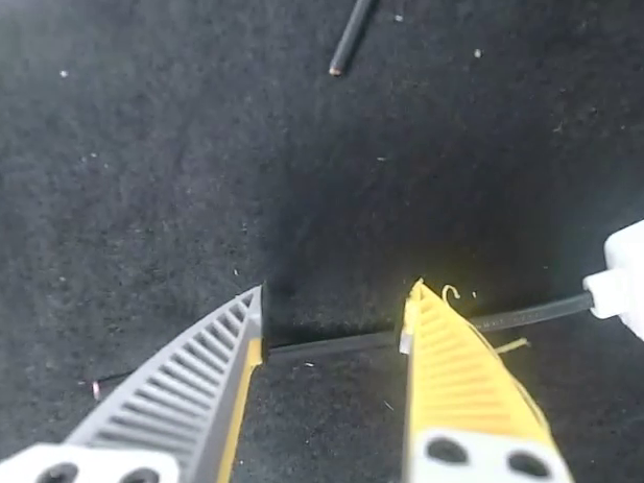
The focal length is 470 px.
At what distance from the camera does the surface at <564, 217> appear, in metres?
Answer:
Approximately 0.126 metres.
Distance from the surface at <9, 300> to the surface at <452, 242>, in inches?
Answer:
Approximately 4.8 inches.
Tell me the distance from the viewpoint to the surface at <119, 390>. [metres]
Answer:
Approximately 0.089 metres.
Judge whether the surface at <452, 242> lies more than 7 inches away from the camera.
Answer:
No.
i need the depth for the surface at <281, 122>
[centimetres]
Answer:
Approximately 11.4 centimetres.
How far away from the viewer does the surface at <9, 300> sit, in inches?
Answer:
Approximately 5.1 inches.
